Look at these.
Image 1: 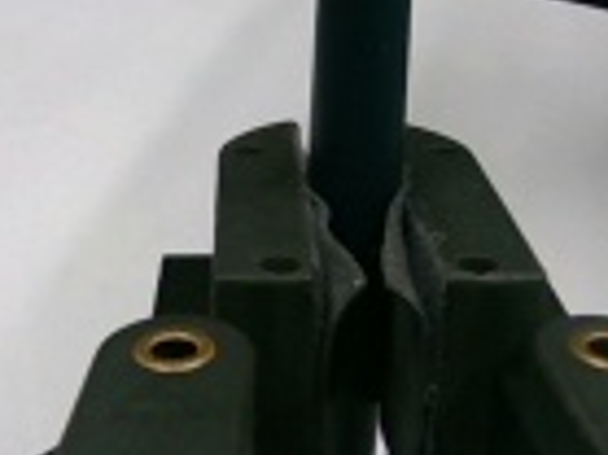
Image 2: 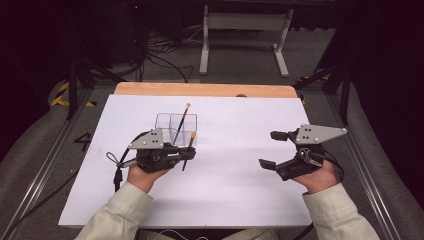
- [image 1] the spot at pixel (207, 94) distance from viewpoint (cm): 42.5
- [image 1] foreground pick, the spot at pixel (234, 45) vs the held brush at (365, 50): held brush at (365, 50)
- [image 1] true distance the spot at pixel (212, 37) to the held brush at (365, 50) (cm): 38.1
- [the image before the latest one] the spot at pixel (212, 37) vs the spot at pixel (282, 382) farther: spot at pixel (212, 37)
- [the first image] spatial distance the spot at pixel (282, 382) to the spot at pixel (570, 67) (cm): 42.9
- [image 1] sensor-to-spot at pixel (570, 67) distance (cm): 47.9
